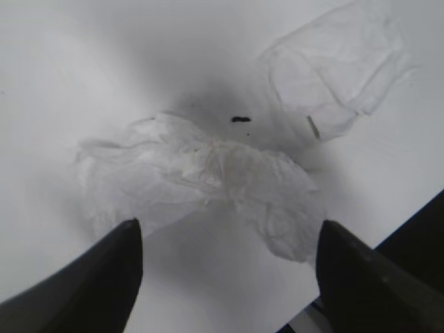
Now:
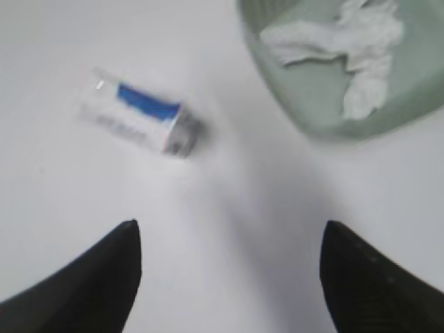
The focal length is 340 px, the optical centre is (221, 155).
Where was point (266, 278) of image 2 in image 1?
out of view
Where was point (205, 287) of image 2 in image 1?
out of view
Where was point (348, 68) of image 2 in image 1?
out of view
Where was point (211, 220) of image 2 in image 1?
out of view
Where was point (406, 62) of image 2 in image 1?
out of view
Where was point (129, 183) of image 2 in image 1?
out of view
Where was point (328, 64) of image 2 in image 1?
out of view
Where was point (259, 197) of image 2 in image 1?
out of view
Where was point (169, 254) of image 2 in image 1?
out of view
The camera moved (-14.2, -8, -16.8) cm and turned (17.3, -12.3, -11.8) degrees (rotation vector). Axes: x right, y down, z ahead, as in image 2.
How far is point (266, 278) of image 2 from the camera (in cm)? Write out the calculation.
Match in image 1: out of view, so can't triangulate
Depth by eye: about 33.4 cm
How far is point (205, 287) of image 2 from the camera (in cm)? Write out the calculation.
Match in image 1: out of view, so can't triangulate
Depth by eye: about 33.0 cm
